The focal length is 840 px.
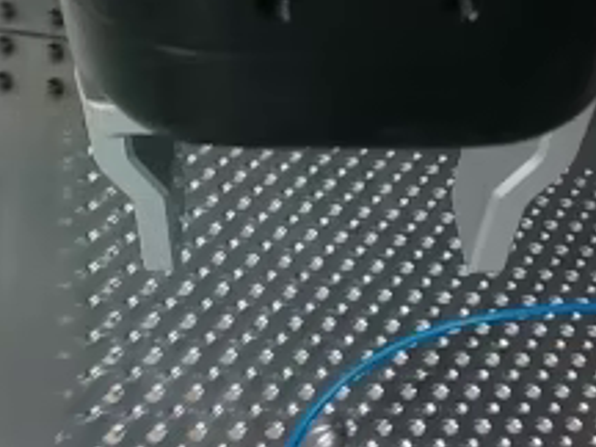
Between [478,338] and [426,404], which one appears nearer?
[426,404]

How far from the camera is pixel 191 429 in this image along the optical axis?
1.346 feet

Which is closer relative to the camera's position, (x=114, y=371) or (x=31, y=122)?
(x=114, y=371)

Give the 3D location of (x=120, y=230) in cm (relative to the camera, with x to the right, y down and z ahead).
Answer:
(-9.8, 0.4, 45.8)

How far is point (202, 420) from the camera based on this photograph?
0.412 m

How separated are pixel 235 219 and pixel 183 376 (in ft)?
0.349

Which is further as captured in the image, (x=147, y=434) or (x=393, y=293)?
(x=393, y=293)

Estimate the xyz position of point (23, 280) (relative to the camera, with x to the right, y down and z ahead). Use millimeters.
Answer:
(-140, 29, 423)

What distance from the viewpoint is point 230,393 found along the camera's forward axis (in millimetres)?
430

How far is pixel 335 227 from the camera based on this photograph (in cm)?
51.2

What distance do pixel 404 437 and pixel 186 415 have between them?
11.7 cm

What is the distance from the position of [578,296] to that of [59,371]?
32.9cm

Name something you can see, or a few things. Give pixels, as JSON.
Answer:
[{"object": "cable", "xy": [525, 315]}]

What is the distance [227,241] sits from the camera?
1.573 ft

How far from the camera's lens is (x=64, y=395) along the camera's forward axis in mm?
396

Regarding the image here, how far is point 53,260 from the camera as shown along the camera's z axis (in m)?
0.435

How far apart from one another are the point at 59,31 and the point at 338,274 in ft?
0.771

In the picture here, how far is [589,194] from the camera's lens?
2.000ft
